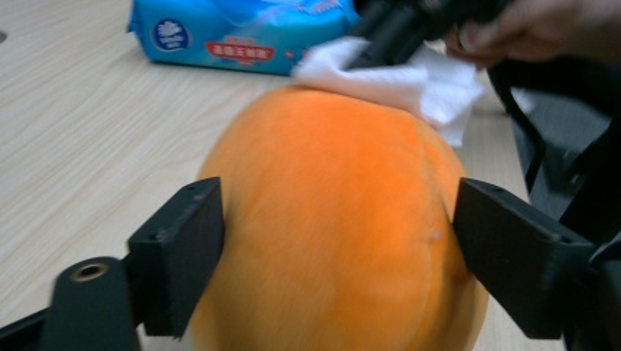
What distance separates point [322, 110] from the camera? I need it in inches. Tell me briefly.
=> In this image, the depth of point [322, 110] is roughly 4.3 in.
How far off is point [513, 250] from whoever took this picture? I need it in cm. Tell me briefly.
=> Measured from the camera, point [513, 250] is 7.0 cm away.
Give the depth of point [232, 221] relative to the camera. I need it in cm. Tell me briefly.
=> In camera coordinates, point [232, 221] has a depth of 8.8 cm.
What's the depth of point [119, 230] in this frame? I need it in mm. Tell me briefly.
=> Point [119, 230] has a depth from the camera of 184 mm.
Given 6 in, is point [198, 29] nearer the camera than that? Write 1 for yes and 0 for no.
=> 0
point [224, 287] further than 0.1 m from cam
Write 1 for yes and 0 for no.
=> 0
